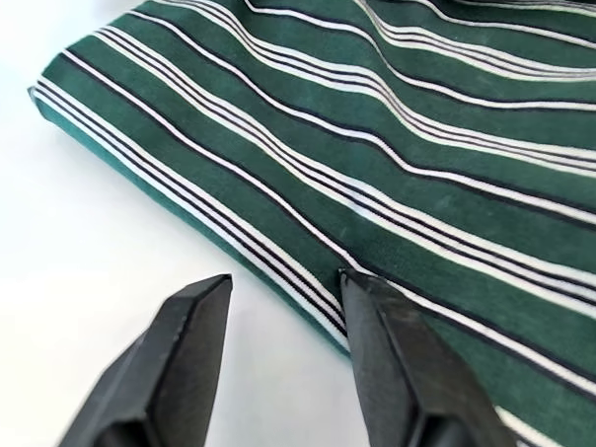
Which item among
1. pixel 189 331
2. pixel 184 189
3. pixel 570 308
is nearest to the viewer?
pixel 189 331

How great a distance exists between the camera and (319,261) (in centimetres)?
10.4

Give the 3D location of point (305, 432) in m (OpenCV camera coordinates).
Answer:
(0.002, 0.066, 0.091)

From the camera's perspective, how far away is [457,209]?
0.349 feet

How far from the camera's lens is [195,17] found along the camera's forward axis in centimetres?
15.4

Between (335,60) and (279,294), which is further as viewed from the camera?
(335,60)

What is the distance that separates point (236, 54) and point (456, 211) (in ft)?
0.400

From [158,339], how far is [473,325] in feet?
0.287

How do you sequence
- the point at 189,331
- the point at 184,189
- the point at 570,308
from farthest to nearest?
the point at 184,189, the point at 570,308, the point at 189,331

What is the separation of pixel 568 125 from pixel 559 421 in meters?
0.102

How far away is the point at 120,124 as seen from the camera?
131 mm

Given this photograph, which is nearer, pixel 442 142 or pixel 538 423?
pixel 538 423

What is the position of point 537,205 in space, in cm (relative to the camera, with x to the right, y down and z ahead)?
(8.0, -0.6, 10.1)

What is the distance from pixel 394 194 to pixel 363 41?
79mm

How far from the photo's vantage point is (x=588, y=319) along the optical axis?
8.5 cm

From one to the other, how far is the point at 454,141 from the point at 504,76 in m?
0.047

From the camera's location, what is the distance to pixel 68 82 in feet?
0.447

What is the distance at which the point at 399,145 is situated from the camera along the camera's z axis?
0.121m

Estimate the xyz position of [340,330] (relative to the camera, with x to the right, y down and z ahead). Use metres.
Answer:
(0.015, 0.036, 0.099)

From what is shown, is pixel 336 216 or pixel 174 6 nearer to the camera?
pixel 336 216

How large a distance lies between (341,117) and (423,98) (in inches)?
1.52

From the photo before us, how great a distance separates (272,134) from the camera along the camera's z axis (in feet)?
0.419

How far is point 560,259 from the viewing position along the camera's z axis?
93 mm
